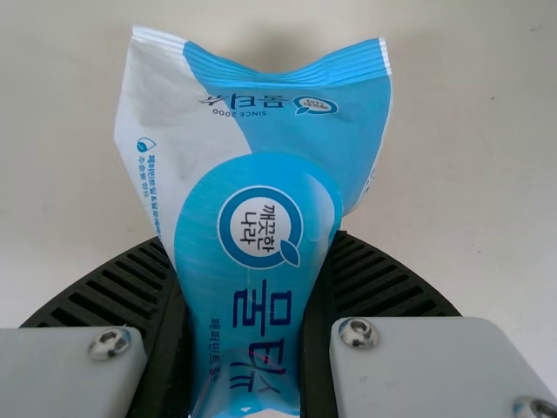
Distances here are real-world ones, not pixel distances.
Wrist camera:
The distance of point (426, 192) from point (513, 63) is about 3.3 in.
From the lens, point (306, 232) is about 3.3 in away.
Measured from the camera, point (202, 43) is 6.5 in away.
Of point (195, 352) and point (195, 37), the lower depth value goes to point (195, 352).
